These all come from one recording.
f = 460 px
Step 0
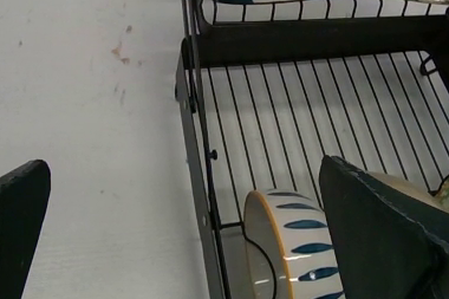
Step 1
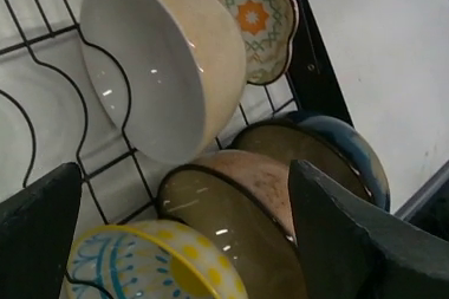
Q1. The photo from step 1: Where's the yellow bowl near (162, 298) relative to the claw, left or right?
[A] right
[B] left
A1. B

